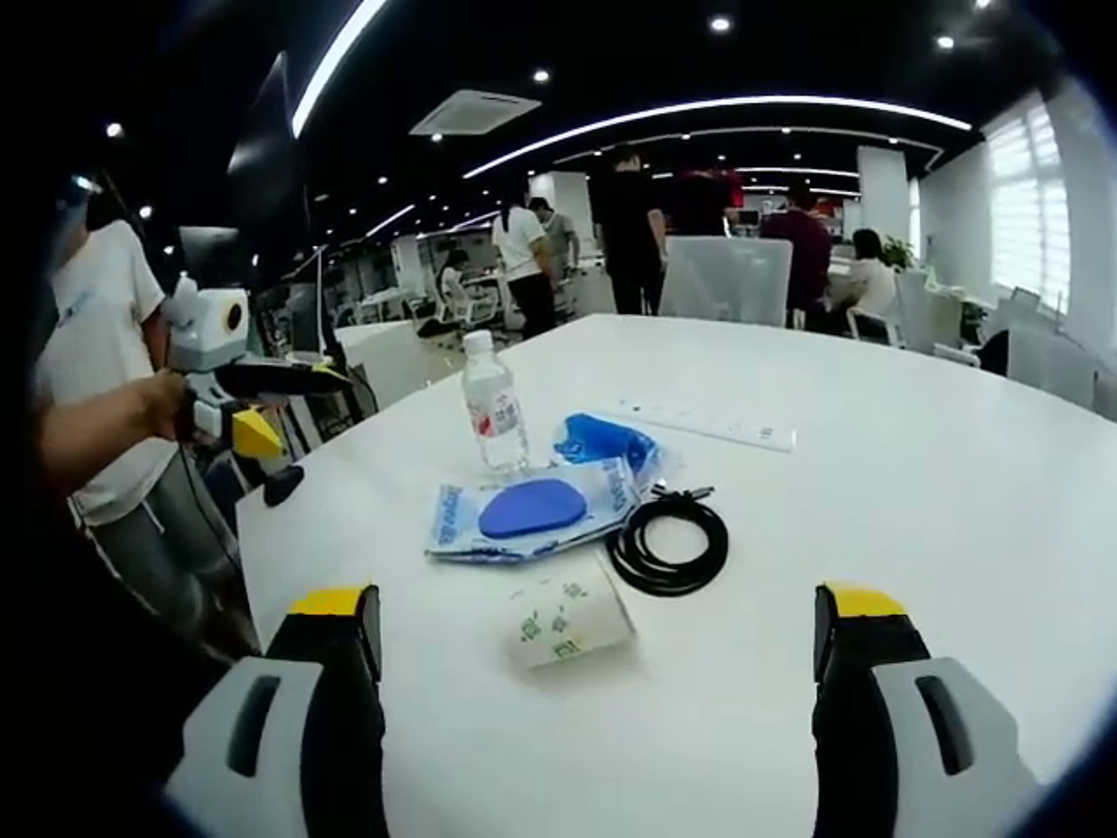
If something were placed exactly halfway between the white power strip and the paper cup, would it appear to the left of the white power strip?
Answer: Yes.
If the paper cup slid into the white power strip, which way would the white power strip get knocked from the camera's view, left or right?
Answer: Right.
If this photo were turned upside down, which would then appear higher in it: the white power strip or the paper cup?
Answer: The paper cup.
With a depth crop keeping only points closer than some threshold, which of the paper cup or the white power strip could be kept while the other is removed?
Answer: The paper cup.
